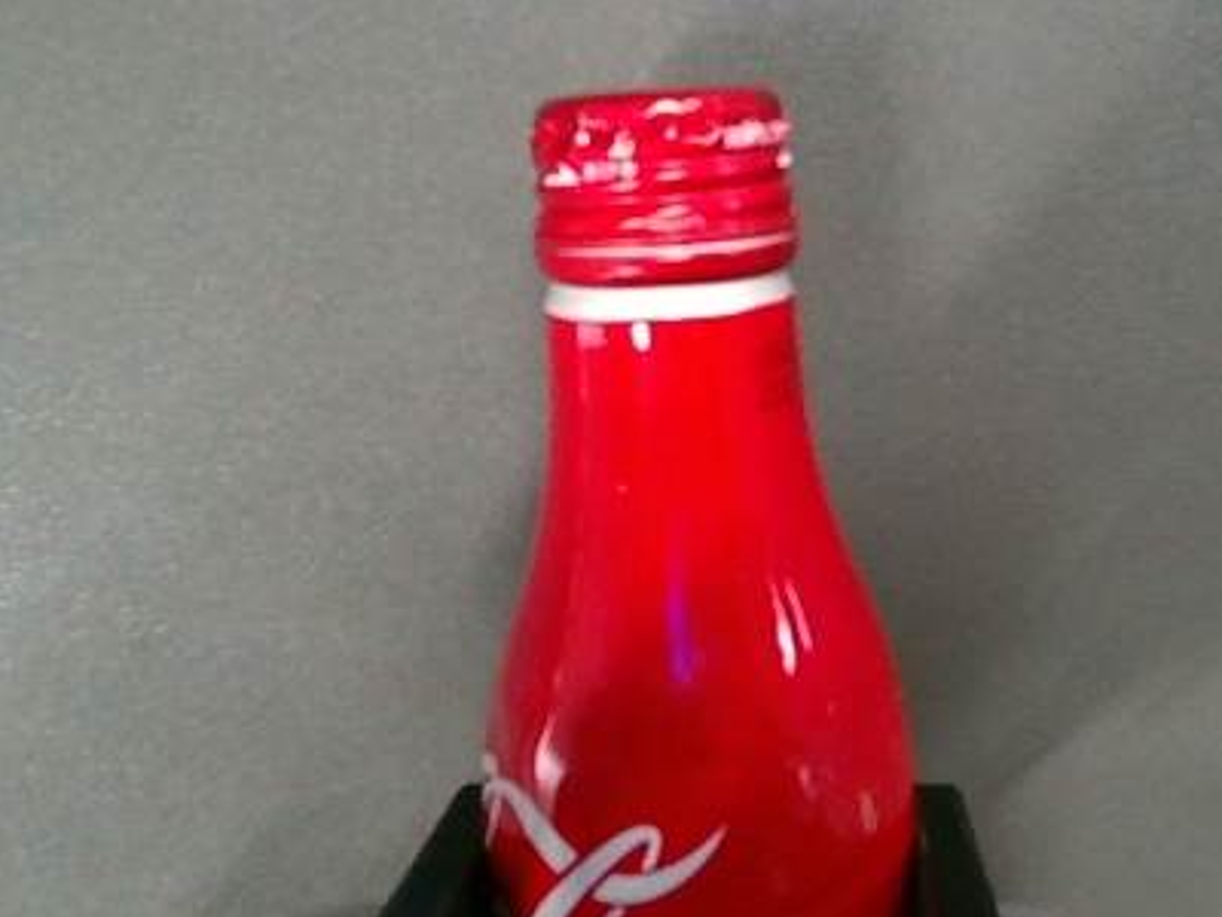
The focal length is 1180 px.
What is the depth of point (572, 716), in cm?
11.5
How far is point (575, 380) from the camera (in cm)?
11.6
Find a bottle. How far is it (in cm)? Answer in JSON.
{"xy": [698, 765], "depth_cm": 11.2}
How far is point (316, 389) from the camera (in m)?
0.149
